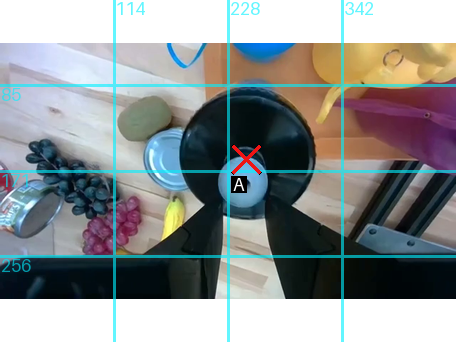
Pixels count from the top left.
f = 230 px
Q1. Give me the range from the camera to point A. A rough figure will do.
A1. 10 cm or so.

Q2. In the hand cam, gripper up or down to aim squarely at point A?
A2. Looks like up.

